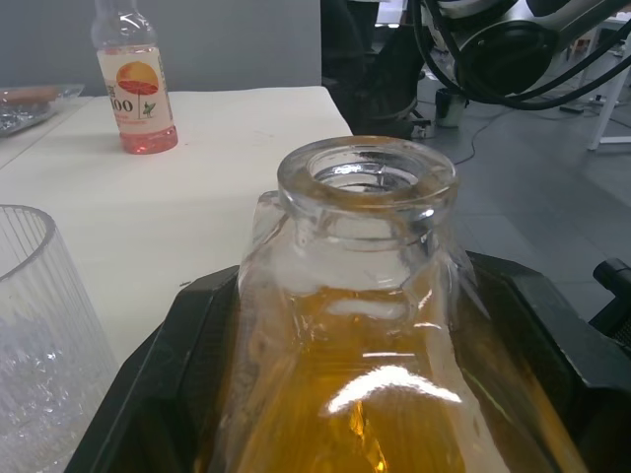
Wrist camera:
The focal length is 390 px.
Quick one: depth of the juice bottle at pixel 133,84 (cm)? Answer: 40.2 centimeters.
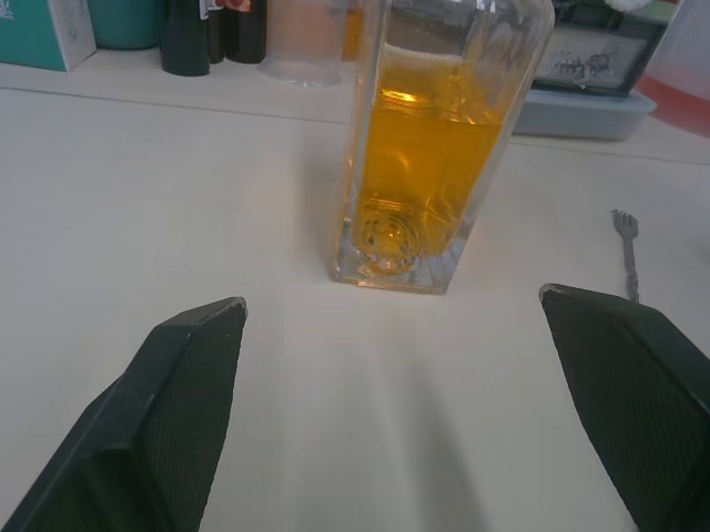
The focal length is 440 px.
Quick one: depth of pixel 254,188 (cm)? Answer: 23.7 centimeters.
